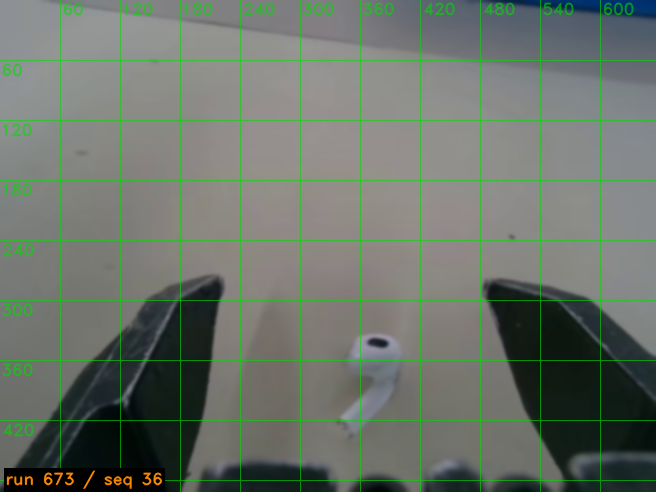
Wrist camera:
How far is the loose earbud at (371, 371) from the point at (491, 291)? 4.2 cm
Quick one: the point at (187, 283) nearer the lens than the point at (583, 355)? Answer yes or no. No
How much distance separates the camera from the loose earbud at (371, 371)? 11.7 cm
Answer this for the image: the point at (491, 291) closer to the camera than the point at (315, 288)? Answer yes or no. Yes
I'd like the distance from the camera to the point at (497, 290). 9.6 cm
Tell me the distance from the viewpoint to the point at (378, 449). 10.5 cm
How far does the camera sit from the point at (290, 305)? 13.0 cm
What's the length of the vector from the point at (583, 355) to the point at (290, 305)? 8.4 cm
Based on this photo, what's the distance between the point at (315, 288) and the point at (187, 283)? 4.9 cm
